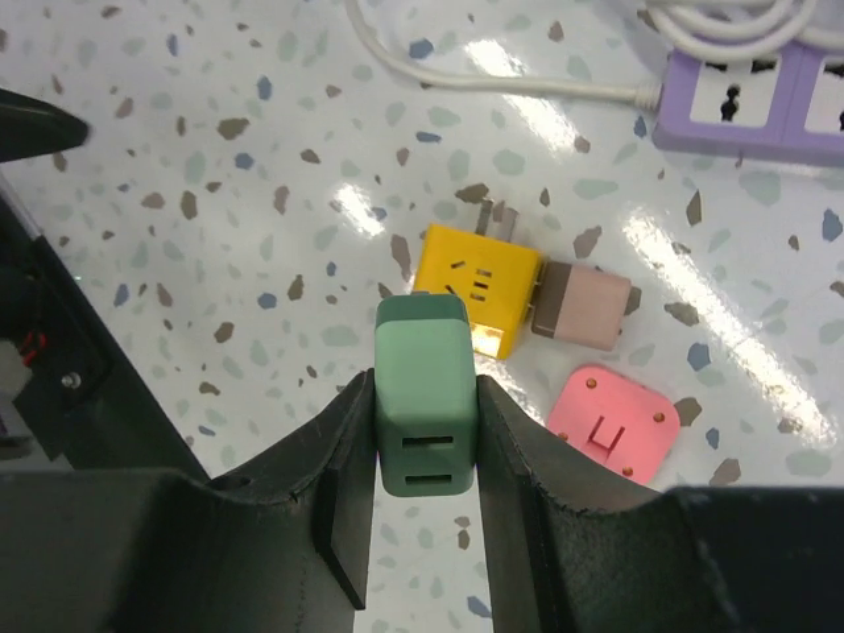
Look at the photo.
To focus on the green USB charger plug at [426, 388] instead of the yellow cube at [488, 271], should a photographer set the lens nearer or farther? nearer
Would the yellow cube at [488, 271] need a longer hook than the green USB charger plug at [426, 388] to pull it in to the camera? yes
